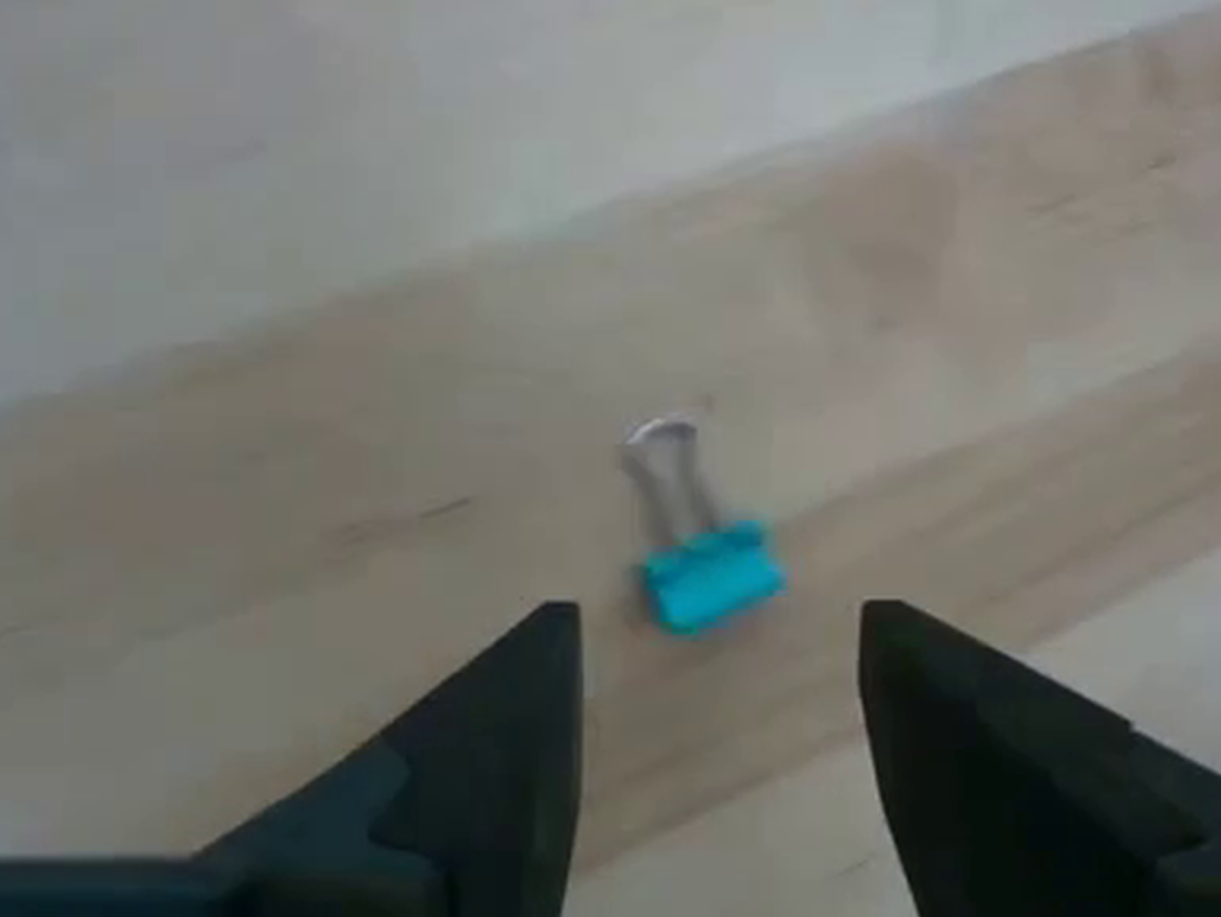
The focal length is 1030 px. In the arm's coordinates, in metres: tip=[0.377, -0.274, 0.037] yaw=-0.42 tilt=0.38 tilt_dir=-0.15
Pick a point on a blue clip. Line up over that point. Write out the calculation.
Blue clip: at (711, 566)
Going straight down, the gripper lands at: (669, 596)
Gap right in the picture ≈ 0.006 m
Gap up in the picture ≈ 0.003 m
Picture right, in the arm's axes = (cos(yaw), sin(yaw)) = (cos(-0.42), sin(-0.42)) = (0.913, -0.408)
Picture up, in the arm's axes = (-sin(yaw), cos(yaw)) = (0.408, 0.913)
Move = gap right × picture right + gap up × picture up = 0.006 × (0.913, -0.408) + 0.003 × (0.408, 0.913) = (0.007, 0.000) m
Target = tip + move = (0.377, -0.274) + (0.007, 0.000) = (0.384, -0.274) m
Length of the move = √(0.007² + 0.000²) = 0.007 m
Lined up before the move (within 0.02 m)? 0.007 < 0.02, so yes
